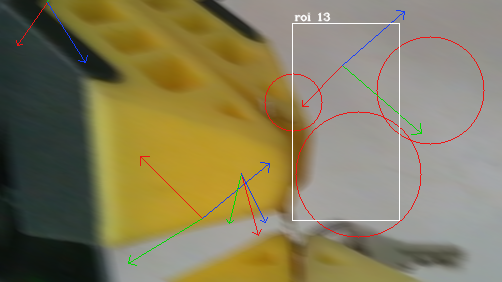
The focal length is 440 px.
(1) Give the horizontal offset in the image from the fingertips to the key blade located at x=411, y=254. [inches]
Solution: 2.6 to the right
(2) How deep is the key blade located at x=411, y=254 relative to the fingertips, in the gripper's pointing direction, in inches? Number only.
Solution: 4.5
